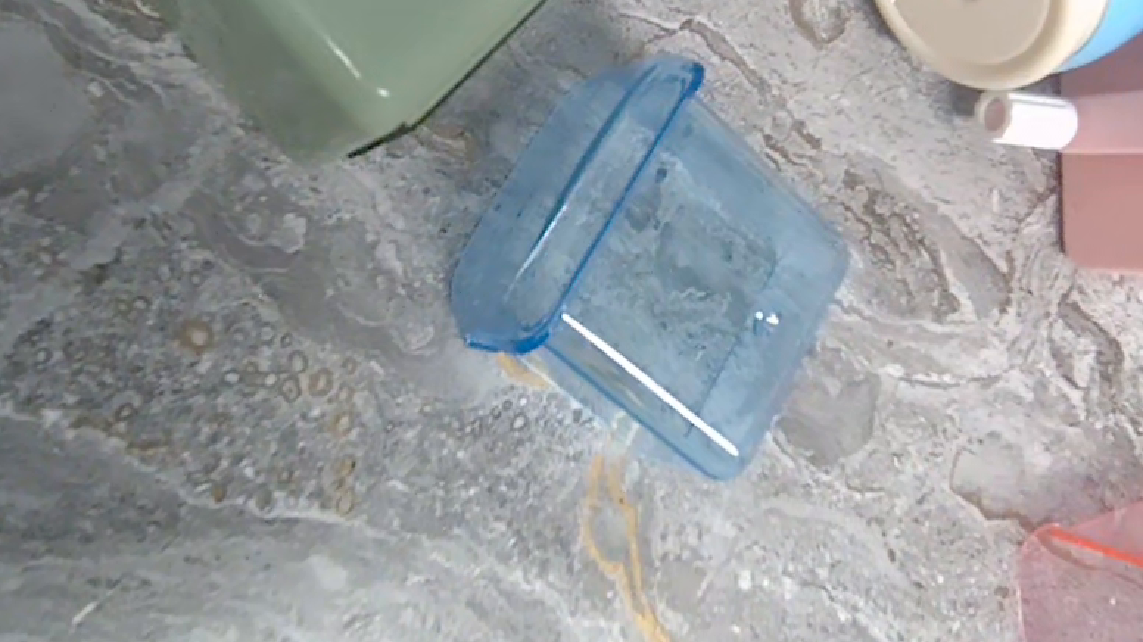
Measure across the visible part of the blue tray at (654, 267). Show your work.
Actual size ≈ 5.0 cm
Edges: (580, 401), (735, 133)
Size in the image = √((735 − 580)² + (401 − 133)²) = 310 px
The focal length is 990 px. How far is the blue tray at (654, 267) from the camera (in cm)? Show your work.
Distance from the camera = focal length × actual size ÷ size in the image = 990 × 5.0 ÷ 310 = 16.0 cm
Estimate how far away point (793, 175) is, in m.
0.21
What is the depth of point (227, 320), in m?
0.16
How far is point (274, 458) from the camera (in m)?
0.16
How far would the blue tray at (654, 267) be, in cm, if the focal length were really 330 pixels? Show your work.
Distance from the camera = focal length × actual size ÷ size in the image = 330 × 5.0 ÷ 310 = 5.3 cm
